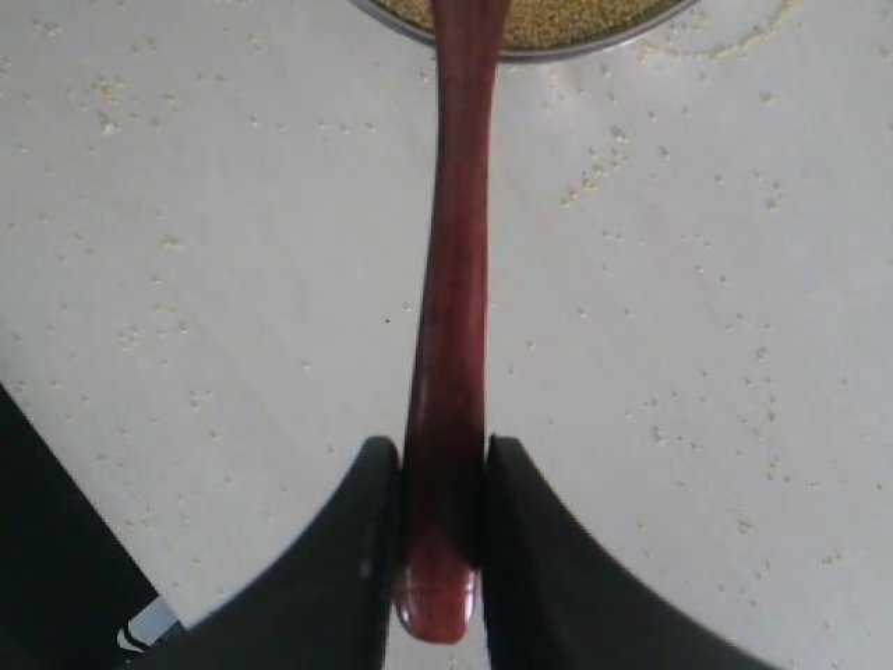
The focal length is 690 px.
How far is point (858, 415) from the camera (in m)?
0.248
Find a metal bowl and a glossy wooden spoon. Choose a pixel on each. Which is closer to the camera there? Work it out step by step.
Metal bowl: pixel (413, 31), depth: about 18.1 cm
Glossy wooden spoon: pixel (436, 592), depth: about 10.2 cm
Depths: 10.2 < 18.1
Answer: glossy wooden spoon
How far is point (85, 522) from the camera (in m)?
0.287
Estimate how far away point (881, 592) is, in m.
0.265
